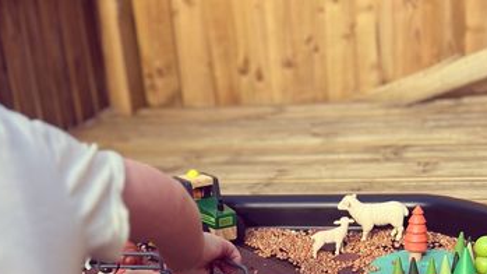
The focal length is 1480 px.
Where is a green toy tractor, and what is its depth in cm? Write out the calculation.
Location: (212, 206)
Edge pixels: (187, 172), (240, 242)
Size in the image = sqrt((240 - 187)**2 + (242 - 172)**2) = 88 px
Actual size ~ 11.0 cm
Depth = focal length * actual size / size in the image = 1480 * 11.0 / 88 = 185.0 cm
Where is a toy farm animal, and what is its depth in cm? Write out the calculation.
Location: (376, 214)
Edge pixels: (336, 206), (402, 221)
Size in the image = sqrt((402 - 336)**2 + (221 - 206)**2) = 68 px
Actual size ~ 8.2 cm
Depth = focal length * actual size / size in the image = 1480 * 8.2 / 68 = 178.5 cm
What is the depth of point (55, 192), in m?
1.13
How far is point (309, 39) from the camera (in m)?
2.71
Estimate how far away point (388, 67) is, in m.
2.68
